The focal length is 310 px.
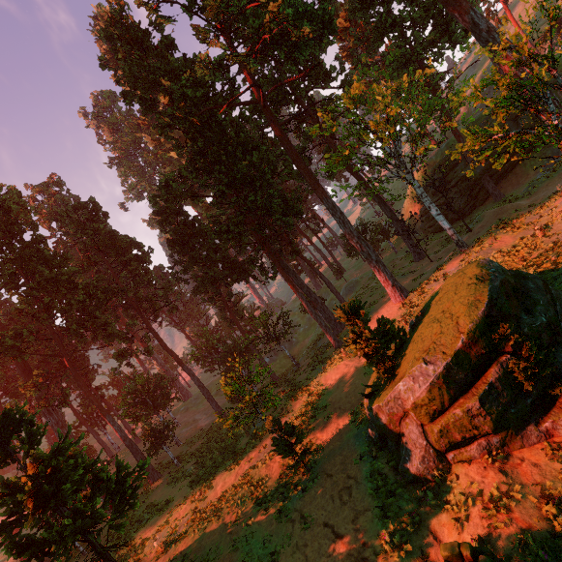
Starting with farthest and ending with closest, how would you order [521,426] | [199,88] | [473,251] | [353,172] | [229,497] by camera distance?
1. [353,172]
2. [199,88]
3. [473,251]
4. [229,497]
5. [521,426]

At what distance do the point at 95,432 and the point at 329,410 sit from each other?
36.7m

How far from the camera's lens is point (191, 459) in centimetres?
2823

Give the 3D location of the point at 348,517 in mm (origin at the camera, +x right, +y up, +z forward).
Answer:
(2711, -9483, 11972)

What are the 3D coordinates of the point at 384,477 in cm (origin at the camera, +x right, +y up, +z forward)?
(429, -815, 1243)

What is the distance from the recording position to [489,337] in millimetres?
9673

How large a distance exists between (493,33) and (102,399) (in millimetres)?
55834

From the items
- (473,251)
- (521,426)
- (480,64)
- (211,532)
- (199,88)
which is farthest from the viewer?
(480,64)

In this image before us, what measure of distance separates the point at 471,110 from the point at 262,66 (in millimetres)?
38942

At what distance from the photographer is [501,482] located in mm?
9179

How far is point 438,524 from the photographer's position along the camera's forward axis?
9.93 m

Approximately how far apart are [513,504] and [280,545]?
9.34 metres

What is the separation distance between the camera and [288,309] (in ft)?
190

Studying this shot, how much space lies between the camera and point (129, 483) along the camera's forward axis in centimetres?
1450

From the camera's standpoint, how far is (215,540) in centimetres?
1545

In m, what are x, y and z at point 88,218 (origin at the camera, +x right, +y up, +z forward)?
(-22.21, 7.18, 36.61)

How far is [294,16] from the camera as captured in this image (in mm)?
21171

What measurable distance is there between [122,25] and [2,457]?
3424 centimetres

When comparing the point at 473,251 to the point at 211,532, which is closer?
the point at 211,532

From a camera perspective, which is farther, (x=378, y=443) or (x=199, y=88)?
(x=199, y=88)

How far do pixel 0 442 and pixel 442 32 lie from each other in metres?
42.5

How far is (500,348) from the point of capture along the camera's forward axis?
32.0 feet

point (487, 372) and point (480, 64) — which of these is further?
point (480, 64)
